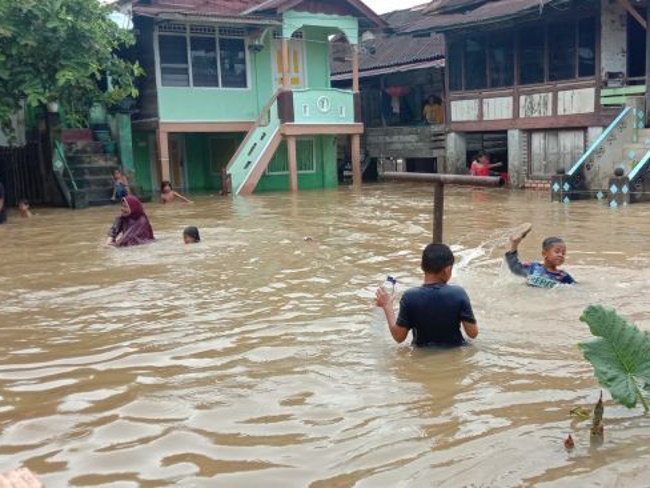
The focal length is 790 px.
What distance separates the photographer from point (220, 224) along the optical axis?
47.1 feet

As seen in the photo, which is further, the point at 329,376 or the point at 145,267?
the point at 145,267

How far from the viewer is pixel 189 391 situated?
16.0 ft

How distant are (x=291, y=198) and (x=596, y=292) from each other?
13.1 m

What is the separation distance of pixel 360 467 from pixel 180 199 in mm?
17104

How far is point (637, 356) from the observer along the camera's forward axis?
4.05 metres

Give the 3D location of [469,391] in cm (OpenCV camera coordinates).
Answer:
(87, 89, 478)

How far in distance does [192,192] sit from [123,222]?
11.9 metres

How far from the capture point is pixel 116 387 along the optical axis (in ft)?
16.4

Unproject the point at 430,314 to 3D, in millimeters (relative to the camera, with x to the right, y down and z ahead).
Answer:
(724, 478, 5424)

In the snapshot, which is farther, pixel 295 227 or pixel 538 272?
pixel 295 227

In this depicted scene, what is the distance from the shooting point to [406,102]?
28.5m

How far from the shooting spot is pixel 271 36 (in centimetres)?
2308

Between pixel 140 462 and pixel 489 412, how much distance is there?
1.90 meters

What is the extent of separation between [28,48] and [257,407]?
13.1 meters

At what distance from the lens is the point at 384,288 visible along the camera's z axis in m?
5.68

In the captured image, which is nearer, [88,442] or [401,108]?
[88,442]

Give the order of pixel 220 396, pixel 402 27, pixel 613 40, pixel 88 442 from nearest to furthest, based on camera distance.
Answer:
pixel 88 442 < pixel 220 396 < pixel 613 40 < pixel 402 27

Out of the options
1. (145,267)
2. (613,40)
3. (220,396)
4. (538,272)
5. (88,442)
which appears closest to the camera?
(88,442)

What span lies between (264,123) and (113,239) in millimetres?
10533

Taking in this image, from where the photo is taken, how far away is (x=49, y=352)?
19.4 feet

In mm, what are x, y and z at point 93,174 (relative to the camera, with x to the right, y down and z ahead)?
(-5805, -1756, 19759)

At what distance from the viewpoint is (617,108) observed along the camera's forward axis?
19505mm
